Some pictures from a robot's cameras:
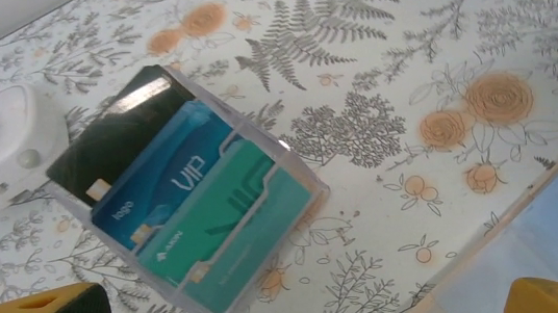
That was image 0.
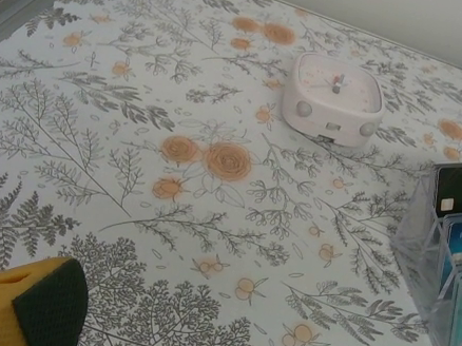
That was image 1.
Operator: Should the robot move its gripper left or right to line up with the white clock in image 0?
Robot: Left
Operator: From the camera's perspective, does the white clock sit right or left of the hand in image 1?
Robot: Right
